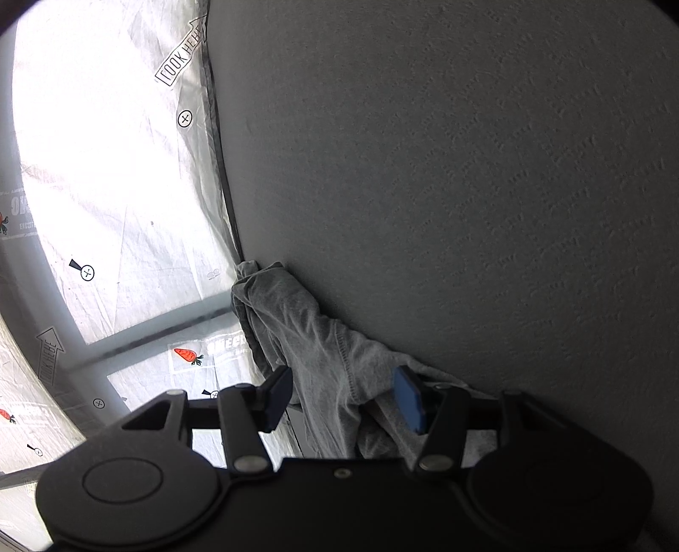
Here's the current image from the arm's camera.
- Is the camera closer to the hoodie at column 314, row 339 than to the surface at column 242, row 364?
- Yes.
- Can you tell how far the surface at column 146, row 65 is from the camera? Measure in mm.
- About 333 millimeters.
- What depth does the camera see the surface at column 448, row 122 at? Measure in mm.
- About 93 millimeters.
- From this vantage point, how far off is the surface at column 430, row 44? Measure in mm.
- About 83 millimeters.
- Checking: how far is the surface at column 577, row 345 from my camera right now? Measure in mm.
- About 78 millimeters.
